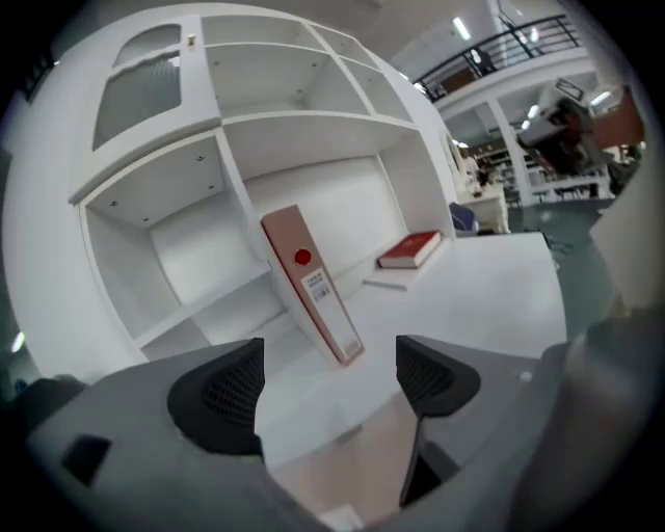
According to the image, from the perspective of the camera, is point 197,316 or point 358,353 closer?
point 358,353

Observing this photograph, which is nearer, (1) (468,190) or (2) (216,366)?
(2) (216,366)

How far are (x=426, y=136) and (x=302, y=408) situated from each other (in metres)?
1.833

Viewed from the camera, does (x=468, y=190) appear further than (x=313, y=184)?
Yes

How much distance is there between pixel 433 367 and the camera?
50 mm

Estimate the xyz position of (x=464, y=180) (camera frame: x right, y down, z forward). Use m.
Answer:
(1.632, -1.037, 1.444)

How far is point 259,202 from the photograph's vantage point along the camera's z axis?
17.31 inches

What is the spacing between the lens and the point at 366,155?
62.9cm

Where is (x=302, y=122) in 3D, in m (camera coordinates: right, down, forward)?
(-0.063, -0.308, 0.266)

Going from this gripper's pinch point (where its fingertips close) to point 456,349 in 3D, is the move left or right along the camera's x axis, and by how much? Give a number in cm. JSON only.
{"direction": "right", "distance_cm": 4.5}

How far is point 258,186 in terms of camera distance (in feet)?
1.426

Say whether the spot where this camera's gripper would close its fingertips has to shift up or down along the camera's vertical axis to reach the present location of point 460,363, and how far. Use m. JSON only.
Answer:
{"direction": "up", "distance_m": 0.017}

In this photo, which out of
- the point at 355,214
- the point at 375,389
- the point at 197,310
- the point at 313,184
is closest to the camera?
the point at 197,310

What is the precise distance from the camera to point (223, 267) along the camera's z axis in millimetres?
396

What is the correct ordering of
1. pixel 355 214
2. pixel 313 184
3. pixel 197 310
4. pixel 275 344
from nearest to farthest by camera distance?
pixel 197 310, pixel 275 344, pixel 313 184, pixel 355 214

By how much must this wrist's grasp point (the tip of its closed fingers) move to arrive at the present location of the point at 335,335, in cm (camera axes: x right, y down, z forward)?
(-0.3, 7.6, 16.1)

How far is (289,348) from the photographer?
39.7 cm

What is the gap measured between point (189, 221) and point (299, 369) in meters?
0.485

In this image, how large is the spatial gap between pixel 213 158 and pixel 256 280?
1.100 ft

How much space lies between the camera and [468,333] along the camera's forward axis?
0.216 metres

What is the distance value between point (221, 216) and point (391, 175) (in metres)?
0.748

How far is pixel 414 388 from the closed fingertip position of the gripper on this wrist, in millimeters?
59

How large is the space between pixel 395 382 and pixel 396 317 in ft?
0.569

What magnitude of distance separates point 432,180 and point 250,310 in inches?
33.26

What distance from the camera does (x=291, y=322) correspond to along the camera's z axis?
47.8cm

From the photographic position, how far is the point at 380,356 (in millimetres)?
272

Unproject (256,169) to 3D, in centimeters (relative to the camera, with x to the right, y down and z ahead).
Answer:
(-21.7, -27.1, 38.2)
